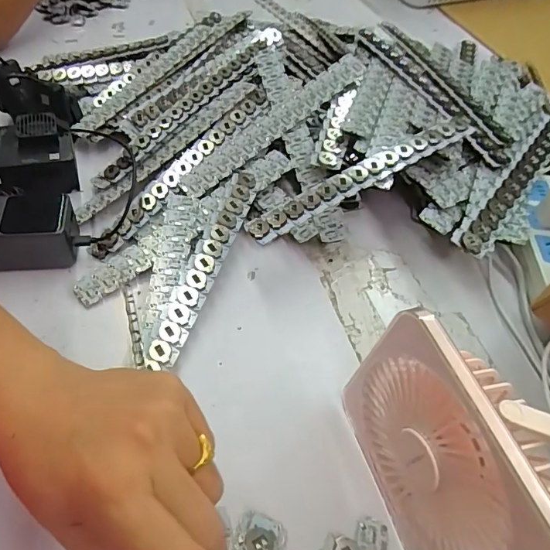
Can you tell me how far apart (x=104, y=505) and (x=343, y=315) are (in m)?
0.286

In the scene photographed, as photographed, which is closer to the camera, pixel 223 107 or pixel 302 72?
pixel 223 107

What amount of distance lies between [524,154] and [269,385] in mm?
354

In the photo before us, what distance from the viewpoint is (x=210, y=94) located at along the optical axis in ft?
1.657

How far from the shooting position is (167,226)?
40.8 cm

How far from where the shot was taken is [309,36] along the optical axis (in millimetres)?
599

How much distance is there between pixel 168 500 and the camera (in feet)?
0.529

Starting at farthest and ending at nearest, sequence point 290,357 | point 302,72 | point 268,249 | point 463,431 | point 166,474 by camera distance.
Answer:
point 302,72
point 268,249
point 290,357
point 463,431
point 166,474

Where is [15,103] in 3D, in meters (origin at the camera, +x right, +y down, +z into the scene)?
(-0.316, -0.209, 0.485)

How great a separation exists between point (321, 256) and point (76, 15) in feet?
2.062

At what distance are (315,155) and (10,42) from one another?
0.510 metres

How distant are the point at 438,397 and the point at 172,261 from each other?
23.7 cm

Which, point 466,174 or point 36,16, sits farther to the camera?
point 36,16

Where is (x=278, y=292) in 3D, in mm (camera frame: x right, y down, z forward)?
(-2, 17, 415)

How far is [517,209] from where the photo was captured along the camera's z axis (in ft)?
1.487

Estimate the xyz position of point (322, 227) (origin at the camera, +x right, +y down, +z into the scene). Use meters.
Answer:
(0.040, -0.044, 0.433)

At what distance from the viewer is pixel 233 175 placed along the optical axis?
0.448 metres

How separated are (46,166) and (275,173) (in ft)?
0.775

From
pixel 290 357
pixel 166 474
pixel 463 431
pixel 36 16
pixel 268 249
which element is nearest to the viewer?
pixel 166 474

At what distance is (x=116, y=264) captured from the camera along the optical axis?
0.388m

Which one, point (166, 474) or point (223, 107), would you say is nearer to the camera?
point (166, 474)

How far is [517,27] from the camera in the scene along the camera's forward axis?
2.912 ft

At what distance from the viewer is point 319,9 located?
0.821 meters
